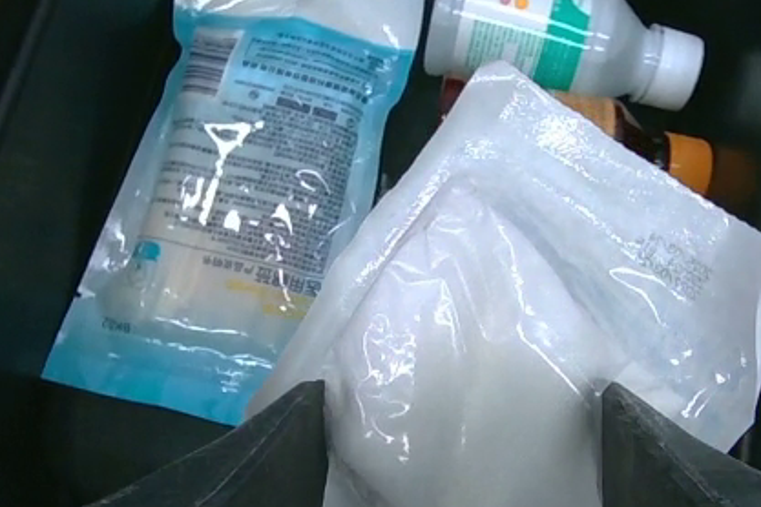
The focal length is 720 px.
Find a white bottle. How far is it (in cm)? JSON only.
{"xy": [568, 31], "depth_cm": 25.2}
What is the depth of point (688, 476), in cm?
9.3
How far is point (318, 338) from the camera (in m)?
0.15
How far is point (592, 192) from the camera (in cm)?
15.6
